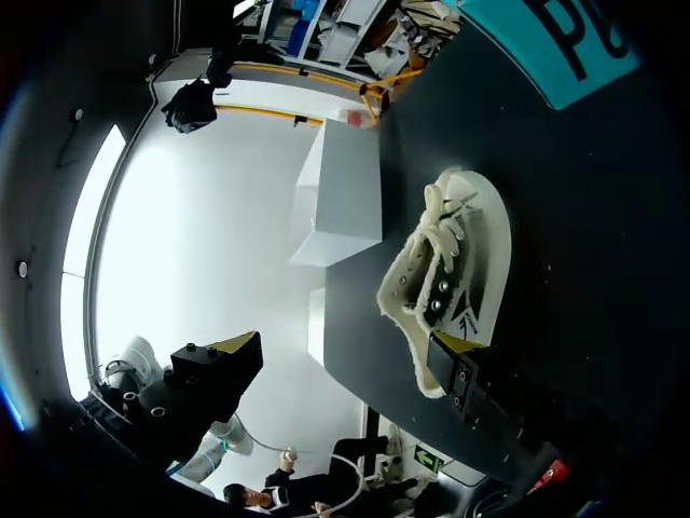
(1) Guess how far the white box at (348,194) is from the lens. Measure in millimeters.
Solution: 450 millimetres
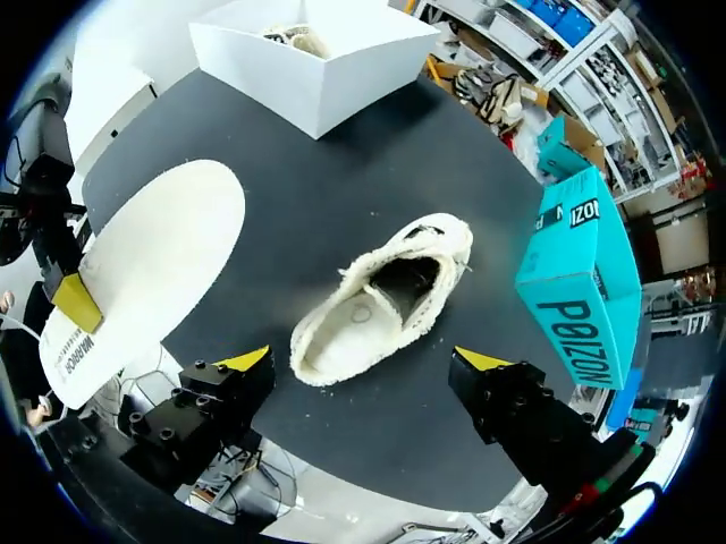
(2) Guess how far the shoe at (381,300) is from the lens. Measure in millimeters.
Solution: 200 millimetres
